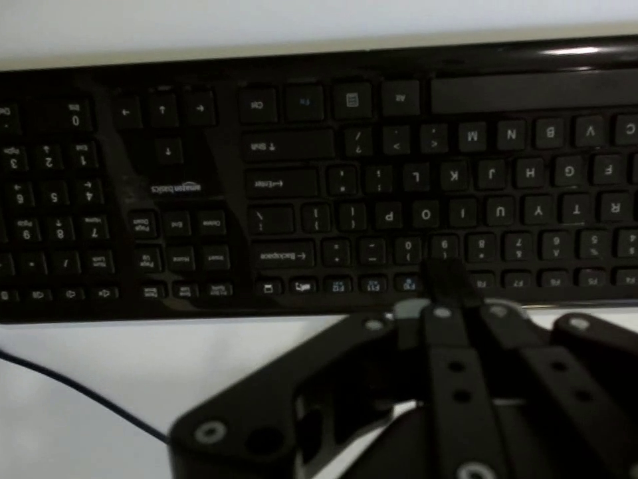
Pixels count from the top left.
camera range to the point at (34,404) = 33 centimeters
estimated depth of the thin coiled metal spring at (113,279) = not in the image
the point at (587,207) z-depth = 24 centimeters
the keyboard at (333,159) z-depth = 25 centimeters
